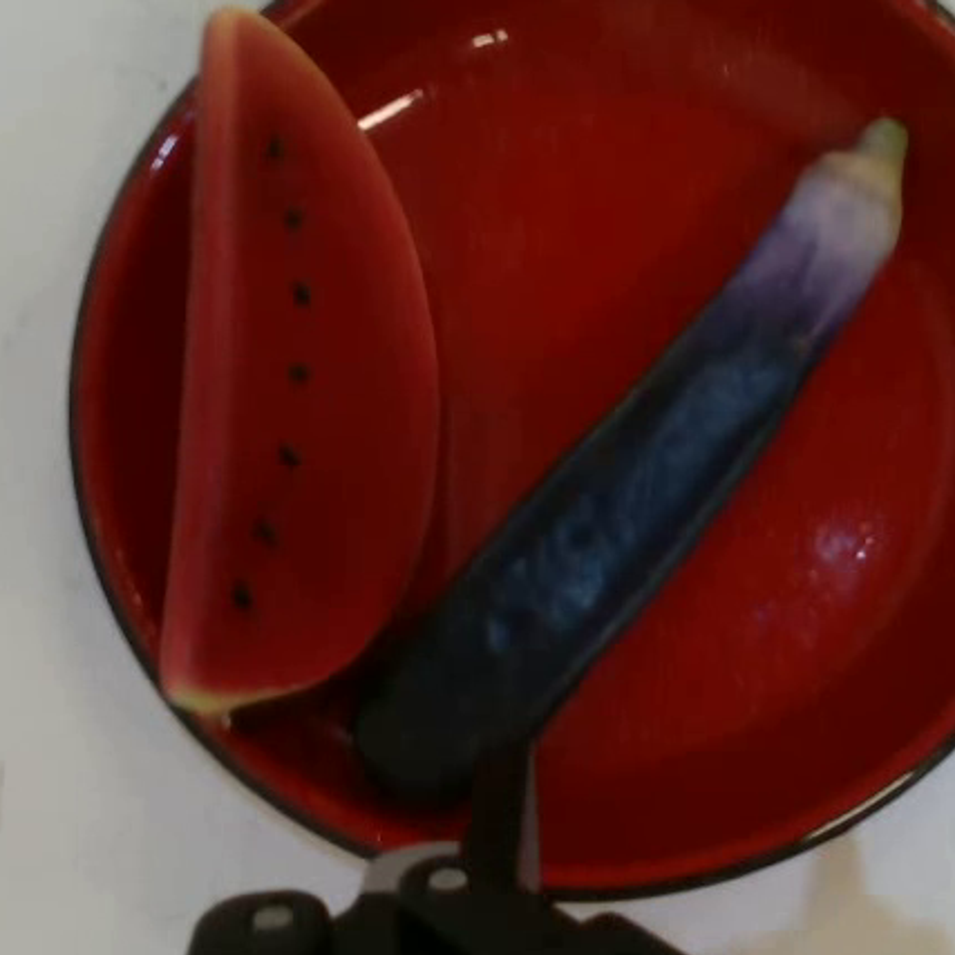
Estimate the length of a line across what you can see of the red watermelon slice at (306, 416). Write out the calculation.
Physical size ~ 13.9 cm
Endpoints: (287, 696), (329, 82)
Size in the image = sqrt((329 - 287)**2 + (696 - 82)**2) = 615 px
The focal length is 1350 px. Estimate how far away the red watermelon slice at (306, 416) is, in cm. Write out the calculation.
Distance = focal length * physical size / size in the image = 1350 * 13.9 / 615 = 30.5 cm
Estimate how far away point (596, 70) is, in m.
0.355
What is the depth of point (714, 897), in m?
0.321
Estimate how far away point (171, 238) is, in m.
0.332
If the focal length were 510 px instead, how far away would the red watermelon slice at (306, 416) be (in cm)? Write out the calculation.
Distance = focal length * physical size / size in the image = 510 * 13.9 / 615 = 11.5 cm
